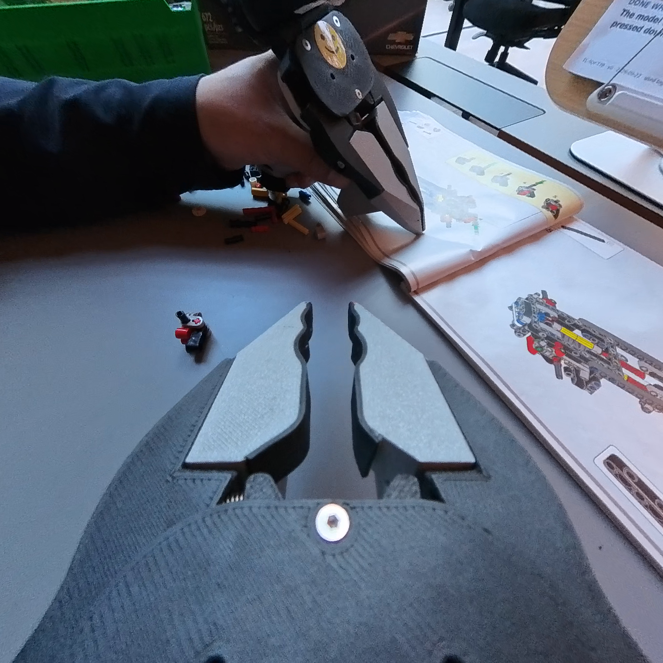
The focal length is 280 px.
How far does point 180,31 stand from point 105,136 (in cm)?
21.5

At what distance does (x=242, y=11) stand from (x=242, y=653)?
26.2 cm

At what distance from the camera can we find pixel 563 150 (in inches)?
13.02

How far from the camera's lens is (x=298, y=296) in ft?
0.71

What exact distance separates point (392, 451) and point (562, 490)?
14.7cm

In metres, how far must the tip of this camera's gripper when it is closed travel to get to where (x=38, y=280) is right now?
0.25

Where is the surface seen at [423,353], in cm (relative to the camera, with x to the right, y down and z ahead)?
(6.3, 1.5, 19.1)

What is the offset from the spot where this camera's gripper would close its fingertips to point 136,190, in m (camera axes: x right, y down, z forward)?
(-0.169, -0.108, 0.089)

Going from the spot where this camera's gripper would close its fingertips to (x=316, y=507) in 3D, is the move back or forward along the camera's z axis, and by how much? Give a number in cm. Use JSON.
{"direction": "back", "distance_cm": 10.1}

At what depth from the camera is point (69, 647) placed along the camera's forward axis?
37 mm

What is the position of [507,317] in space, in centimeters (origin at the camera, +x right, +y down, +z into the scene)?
(12.7, -1.0, 20.2)

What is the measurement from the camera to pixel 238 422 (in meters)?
0.07

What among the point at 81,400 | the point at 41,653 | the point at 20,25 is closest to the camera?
the point at 41,653

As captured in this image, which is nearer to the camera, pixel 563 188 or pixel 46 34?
pixel 563 188

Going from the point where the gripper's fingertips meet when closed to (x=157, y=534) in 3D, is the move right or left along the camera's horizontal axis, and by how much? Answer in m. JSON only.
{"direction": "left", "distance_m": 0.032}

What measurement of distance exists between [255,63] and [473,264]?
0.22 meters

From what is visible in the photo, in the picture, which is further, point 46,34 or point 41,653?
point 46,34

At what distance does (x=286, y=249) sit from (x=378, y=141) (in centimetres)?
10.9

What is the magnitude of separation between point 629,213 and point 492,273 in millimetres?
178

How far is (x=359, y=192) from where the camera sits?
228 millimetres

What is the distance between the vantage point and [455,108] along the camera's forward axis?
0.39m

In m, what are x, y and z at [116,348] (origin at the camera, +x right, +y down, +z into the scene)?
(-0.149, 0.012, 0.193)

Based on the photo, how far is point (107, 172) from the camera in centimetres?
22.6

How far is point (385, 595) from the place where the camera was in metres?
0.04

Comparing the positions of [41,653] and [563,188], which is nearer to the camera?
[41,653]

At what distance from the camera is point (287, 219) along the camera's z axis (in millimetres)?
260

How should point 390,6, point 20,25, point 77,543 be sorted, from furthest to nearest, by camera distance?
point 390,6, point 20,25, point 77,543
